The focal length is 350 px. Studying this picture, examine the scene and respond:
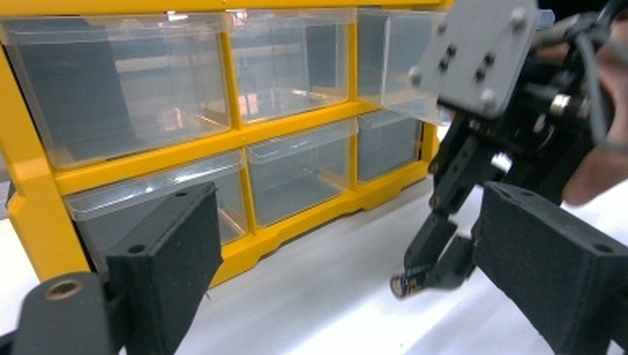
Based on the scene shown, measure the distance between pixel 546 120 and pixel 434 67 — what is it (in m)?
0.059

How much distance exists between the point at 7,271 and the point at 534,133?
1.335 feet

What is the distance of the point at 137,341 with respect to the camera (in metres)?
0.073

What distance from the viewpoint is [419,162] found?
425mm

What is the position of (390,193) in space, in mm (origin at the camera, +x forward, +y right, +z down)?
(396, 86, 18)

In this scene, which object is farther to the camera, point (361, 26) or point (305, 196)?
point (305, 196)

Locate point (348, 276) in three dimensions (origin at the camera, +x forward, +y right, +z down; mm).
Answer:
(287, 28, 81)

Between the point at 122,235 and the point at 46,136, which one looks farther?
the point at 122,235

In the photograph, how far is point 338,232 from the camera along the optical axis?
345mm

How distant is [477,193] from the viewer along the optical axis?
0.405 metres

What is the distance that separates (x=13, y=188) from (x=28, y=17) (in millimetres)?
98

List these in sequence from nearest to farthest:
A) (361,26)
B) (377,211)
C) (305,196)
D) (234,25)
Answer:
1. (234,25)
2. (361,26)
3. (305,196)
4. (377,211)

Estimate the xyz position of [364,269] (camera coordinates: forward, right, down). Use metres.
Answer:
(0.295, 0.042, 0.078)

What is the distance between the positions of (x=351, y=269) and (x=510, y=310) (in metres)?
0.120

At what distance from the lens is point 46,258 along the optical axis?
0.663 ft

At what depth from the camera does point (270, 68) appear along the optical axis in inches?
10.68

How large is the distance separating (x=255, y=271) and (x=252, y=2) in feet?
0.676

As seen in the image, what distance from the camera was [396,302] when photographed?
260 mm

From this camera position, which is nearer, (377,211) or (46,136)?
(46,136)

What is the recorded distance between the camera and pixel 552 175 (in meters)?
0.164

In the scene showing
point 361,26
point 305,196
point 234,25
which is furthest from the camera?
point 305,196

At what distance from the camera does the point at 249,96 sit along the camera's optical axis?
0.876ft

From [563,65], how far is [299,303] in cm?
21.8
